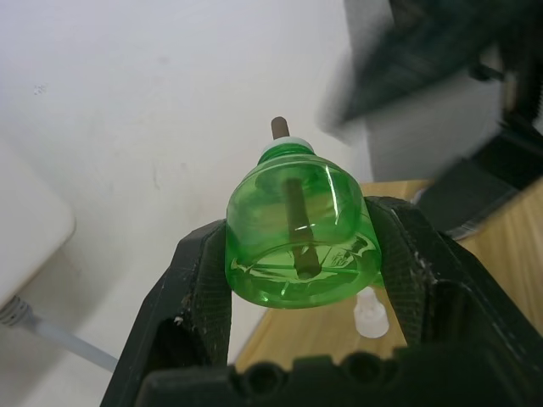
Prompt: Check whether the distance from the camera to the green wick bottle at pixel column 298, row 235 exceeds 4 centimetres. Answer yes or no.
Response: yes

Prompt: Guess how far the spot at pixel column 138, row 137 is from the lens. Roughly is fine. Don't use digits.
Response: thirty-one centimetres

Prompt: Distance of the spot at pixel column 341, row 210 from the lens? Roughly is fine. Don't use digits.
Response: nine centimetres

